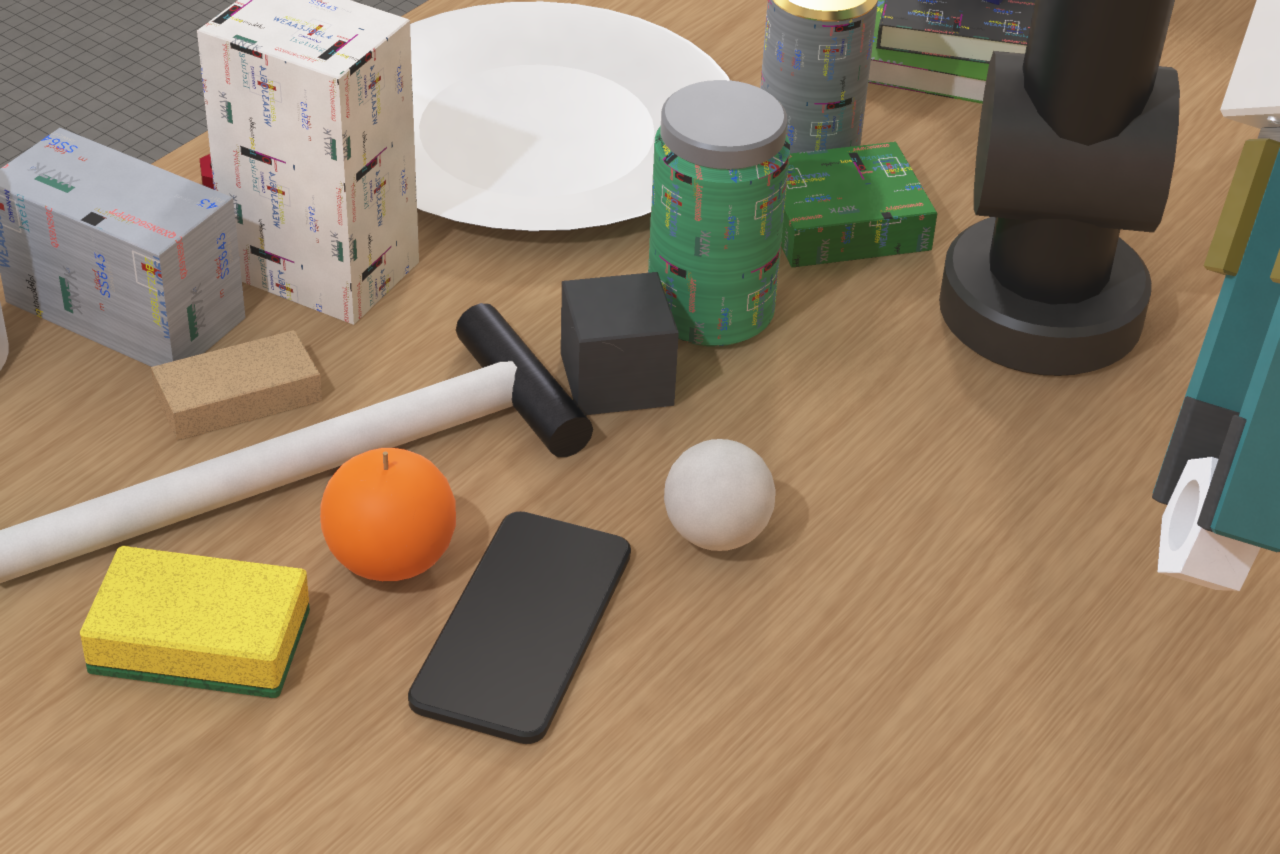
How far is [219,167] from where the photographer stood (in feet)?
4.14

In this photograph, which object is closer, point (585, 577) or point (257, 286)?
point (585, 577)

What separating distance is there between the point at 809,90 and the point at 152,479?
470 mm

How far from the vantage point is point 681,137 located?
1.20 m

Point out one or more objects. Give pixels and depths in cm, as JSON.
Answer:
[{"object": "plate", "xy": [542, 112], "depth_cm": 144.8}]

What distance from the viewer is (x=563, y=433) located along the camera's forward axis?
3.919 ft

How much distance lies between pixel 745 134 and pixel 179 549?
36.7 centimetres

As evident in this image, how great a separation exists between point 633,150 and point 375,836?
55.4 centimetres

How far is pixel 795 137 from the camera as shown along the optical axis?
1.39m

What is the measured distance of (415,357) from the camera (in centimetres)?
126.6

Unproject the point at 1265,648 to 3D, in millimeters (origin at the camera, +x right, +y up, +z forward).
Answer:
(311, -110, 1120)

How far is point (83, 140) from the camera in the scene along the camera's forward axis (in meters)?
1.26

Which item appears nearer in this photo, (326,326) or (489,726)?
(489,726)

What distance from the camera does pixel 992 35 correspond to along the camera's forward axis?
1.48 meters

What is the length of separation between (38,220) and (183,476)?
7.27 inches

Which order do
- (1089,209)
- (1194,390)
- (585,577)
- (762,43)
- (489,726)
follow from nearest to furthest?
(1194,390) < (489,726) < (585,577) < (1089,209) < (762,43)

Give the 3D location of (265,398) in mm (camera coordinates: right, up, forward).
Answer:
(-202, 15, 1215)

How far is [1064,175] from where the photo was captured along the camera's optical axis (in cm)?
119.8
